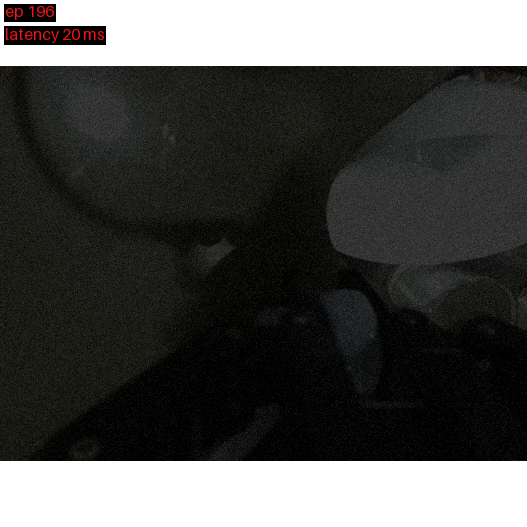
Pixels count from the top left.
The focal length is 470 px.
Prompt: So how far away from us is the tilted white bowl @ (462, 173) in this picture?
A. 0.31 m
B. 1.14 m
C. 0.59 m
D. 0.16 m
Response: A. 0.31 m

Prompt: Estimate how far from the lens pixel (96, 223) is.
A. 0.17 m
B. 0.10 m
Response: A. 0.17 m

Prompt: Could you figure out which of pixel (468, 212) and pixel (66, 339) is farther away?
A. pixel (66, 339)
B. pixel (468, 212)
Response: B. pixel (468, 212)

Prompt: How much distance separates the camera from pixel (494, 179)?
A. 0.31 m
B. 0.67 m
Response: A. 0.31 m

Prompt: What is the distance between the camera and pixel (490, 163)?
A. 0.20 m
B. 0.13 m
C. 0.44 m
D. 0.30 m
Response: D. 0.30 m

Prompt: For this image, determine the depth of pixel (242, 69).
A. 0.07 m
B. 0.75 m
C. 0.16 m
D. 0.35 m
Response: C. 0.16 m

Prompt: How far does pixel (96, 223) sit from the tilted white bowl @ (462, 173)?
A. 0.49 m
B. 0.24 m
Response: B. 0.24 m

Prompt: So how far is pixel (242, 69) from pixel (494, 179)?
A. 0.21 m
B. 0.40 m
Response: A. 0.21 m

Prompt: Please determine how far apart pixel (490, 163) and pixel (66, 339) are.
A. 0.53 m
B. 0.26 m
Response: B. 0.26 m

